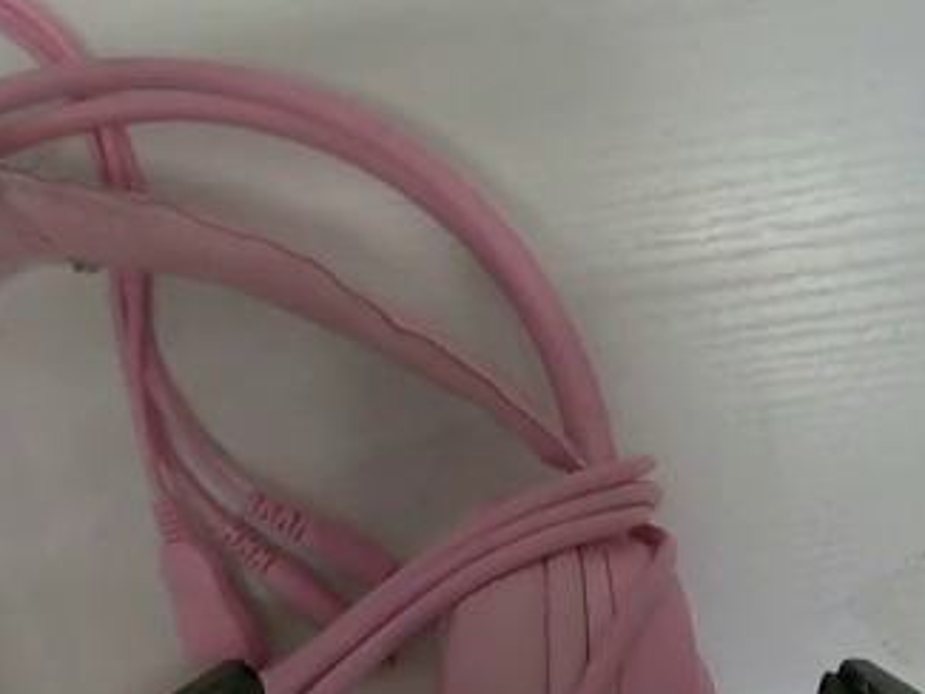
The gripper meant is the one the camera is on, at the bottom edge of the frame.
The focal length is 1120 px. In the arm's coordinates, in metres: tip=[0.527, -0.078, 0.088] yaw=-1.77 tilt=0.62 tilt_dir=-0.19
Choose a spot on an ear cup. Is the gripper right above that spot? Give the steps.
Ear cup: at (542, 686)
Spot straight below the gripper: (541, 629)
Offset right in the picture ≈ 0.001 m
Offset up in the picture ≈ -0.008 m
Picture right, in the arm's axes = (cos(yaw), sin(yaw)) = (cos(-1.77), sin(-1.77)) = (-0.198, -0.980)
Picture up, in the arm's axes = (-sin(yaw), cos(yaw)) = (0.980, -0.198)
Move = offset right * picture right + offset up * picture up = 0.001 * (-0.198, -0.980) + (-0.008) * (0.980, -0.198) = (-0.008, 0.001) m
Target = tip + move = (0.527, -0.078) + (-0.008, 0.001) = (0.519, -0.077) m
Length of the move = sqrt((-0.008)^2 + 0.001^2) = 0.008 m
Lined up (within 0.02 m)? 0.008 < 0.02, so yes
